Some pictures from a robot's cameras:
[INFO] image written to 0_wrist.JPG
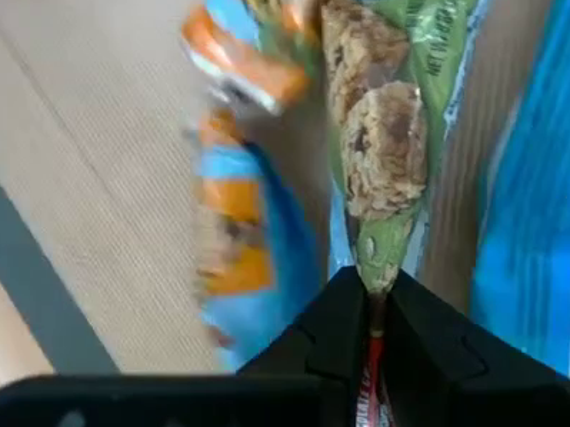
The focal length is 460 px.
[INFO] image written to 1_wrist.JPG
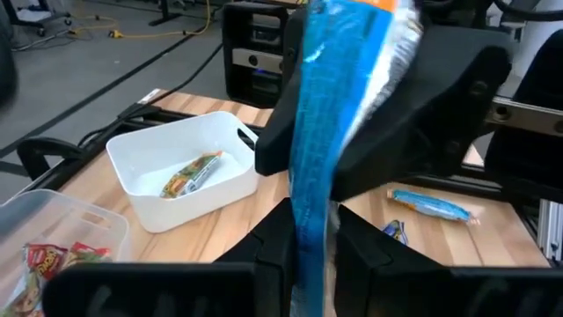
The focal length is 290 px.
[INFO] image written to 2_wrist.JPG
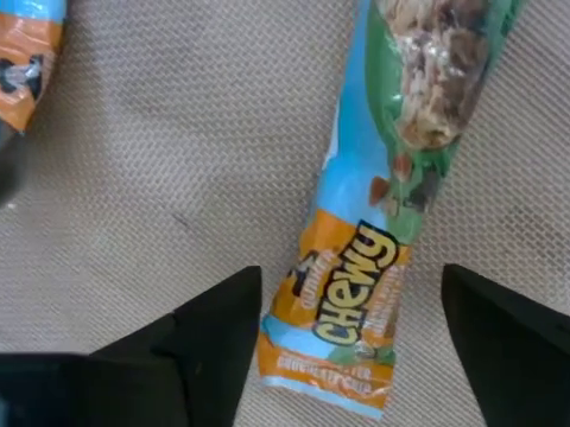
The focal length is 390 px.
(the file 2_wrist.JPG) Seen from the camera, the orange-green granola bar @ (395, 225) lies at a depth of 89 millimeters.
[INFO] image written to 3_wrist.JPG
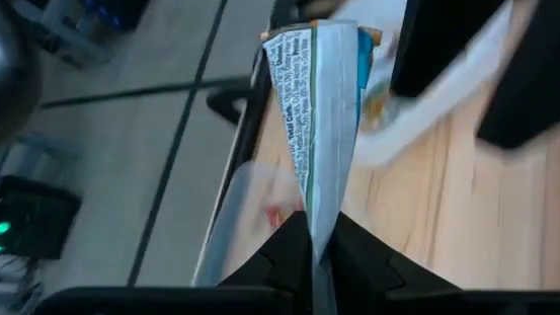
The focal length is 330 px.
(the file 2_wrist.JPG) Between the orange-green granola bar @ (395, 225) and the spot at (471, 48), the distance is 44 millimeters.
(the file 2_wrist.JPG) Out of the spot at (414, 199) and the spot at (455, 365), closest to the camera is the spot at (414, 199).
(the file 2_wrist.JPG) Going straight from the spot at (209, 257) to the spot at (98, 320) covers 47 millimeters.
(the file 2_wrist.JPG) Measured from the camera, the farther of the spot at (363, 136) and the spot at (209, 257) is the spot at (209, 257).
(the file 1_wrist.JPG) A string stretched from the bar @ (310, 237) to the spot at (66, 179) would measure 496 millimeters.
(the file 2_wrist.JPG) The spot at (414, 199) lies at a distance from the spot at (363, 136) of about 20 millimeters.
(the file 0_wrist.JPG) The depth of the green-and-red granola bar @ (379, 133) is 94 millimeters.
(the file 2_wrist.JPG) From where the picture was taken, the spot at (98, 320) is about 136 millimeters away.
